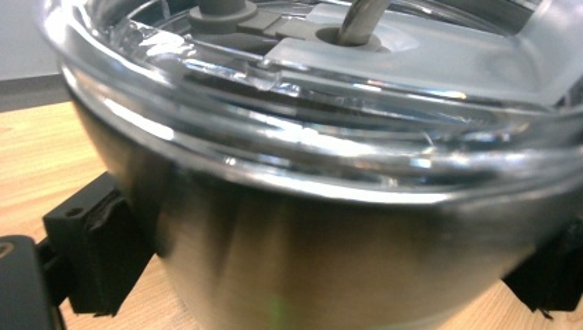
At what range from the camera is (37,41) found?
52.80 inches

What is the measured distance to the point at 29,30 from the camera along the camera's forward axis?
1.300 metres

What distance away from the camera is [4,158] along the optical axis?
304mm

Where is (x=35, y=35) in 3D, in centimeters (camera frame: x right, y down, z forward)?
(-114.3, -58.1, 132.1)

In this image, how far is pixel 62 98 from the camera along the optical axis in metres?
1.389

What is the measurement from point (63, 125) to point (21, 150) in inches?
2.02

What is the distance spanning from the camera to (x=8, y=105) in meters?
1.303

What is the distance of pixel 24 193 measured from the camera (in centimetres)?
27.7

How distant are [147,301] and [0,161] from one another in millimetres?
229

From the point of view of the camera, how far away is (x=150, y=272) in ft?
0.778

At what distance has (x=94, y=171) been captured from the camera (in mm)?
306

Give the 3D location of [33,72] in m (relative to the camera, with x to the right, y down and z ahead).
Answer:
(-1.223, -0.441, 1.404)

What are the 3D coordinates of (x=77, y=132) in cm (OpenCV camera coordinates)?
(-25.0, -3.8, 34.6)

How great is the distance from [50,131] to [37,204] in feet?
0.373

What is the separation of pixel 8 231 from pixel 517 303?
438mm

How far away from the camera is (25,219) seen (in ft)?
0.843
